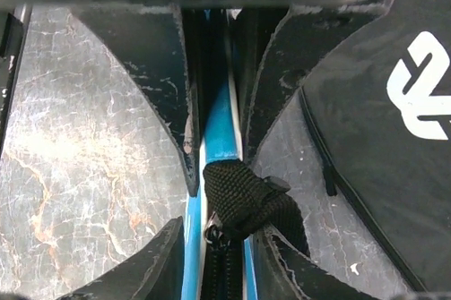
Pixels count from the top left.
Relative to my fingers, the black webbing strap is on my right.
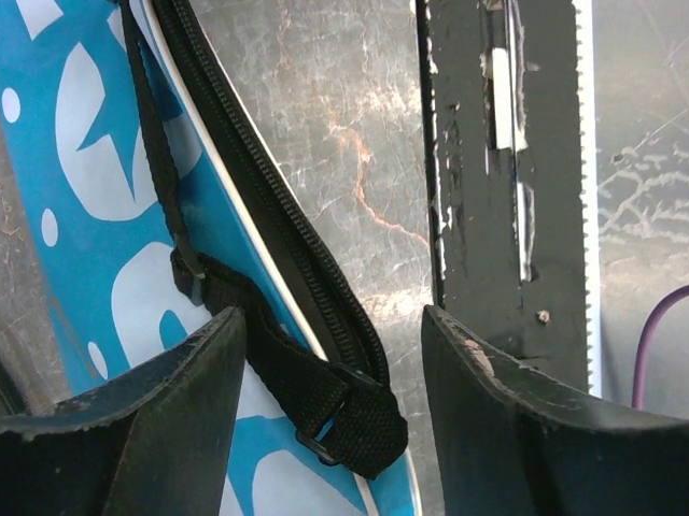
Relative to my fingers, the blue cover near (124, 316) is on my left.
